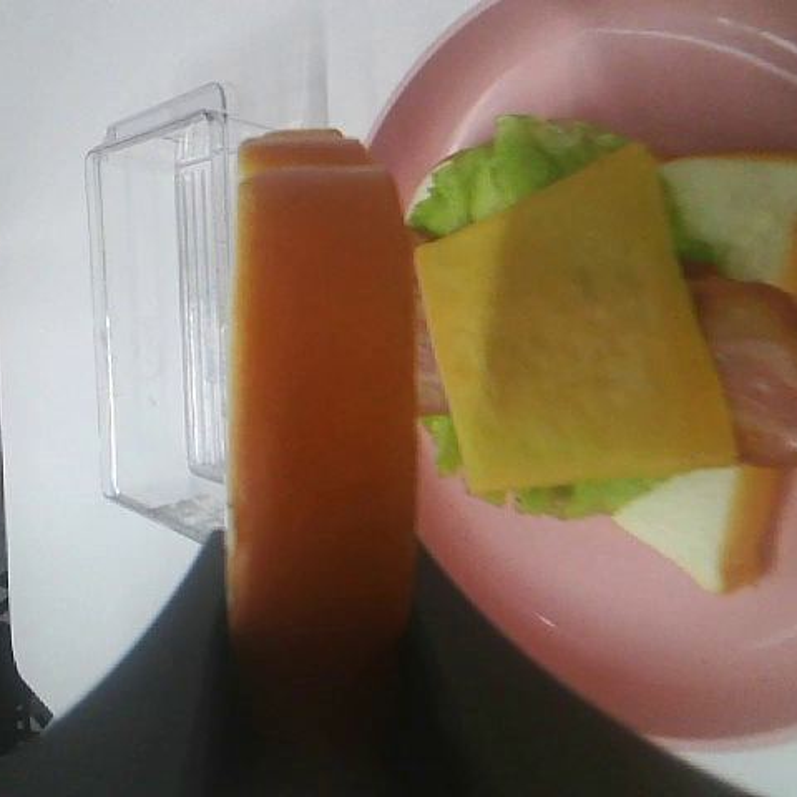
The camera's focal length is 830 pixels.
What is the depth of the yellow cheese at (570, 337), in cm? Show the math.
Real size ~ 7.9 cm
Opposite edges: (534, 195), (605, 476)
Size in pixels = sqrt((605 - 534)**2 + (476 - 195)**2) = 290 px
Depth = focal length * real size / size in pixels = 830 * 7.9 / 290 = 22.6 cm
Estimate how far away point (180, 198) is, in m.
0.454
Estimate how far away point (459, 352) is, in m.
0.253
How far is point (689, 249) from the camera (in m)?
0.199
